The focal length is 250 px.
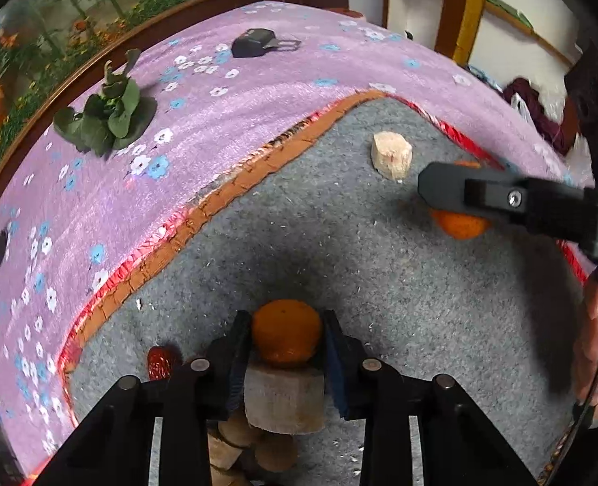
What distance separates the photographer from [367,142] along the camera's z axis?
0.542 feet

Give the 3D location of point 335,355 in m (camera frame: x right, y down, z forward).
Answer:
(0.014, 0.041, 0.085)

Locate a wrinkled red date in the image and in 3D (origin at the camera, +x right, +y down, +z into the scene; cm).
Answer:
[161,362], at (-7.4, 6.4, 10.9)

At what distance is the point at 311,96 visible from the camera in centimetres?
19.4

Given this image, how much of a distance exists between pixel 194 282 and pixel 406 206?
0.455 ft

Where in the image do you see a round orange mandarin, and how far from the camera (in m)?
(285,335), 0.100 m

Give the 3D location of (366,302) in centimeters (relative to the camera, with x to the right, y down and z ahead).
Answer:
(3.7, 3.2, 13.0)

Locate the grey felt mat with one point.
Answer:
(338, 246)

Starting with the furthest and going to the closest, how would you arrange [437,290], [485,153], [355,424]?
[485,153]
[437,290]
[355,424]

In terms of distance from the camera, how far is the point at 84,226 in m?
0.172

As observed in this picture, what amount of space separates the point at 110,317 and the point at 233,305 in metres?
0.093

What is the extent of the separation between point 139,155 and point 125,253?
0.342ft

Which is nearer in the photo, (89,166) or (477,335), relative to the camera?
(477,335)

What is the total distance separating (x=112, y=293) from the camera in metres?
0.134

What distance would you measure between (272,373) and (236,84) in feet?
0.856

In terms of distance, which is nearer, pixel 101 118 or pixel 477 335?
pixel 477 335

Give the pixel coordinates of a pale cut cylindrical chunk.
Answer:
(284, 401)

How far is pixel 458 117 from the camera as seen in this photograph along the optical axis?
17.8 cm

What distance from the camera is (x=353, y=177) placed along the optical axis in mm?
158

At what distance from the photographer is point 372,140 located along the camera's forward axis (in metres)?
0.151

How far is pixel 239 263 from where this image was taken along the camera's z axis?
0.141m

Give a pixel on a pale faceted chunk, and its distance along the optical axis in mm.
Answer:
(392, 155), 141 mm
